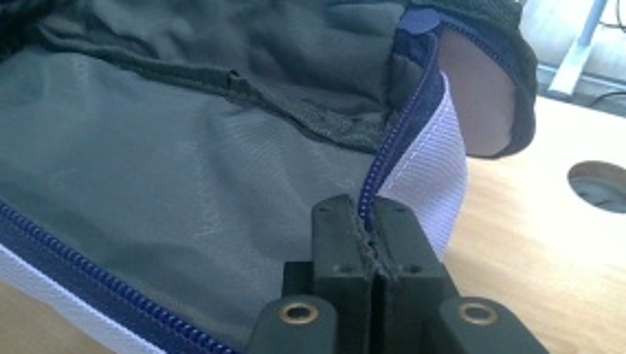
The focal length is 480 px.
Going by depth from the camera, is point (282, 264) the nearer one relative to point (446, 203)? True or false? True
Is the distance from the camera to point (352, 348) smaller than the distance from the camera to point (431, 152)? True or false? True
What depth would a depth sensor at the camera report for point (436, 5)? Use centimetres. Round it. It's about 17 cm away.
Report the depth value at point (3, 190). Use centimetres. Round it. Its depth is about 14 cm.
How far is point (446, 203) away from point (352, 348)? Use centimetres. Round it. 9 cm or so.
How far away does point (477, 317) sit from the point where this was shot? Use centimetres. Round it. Around 7 cm.
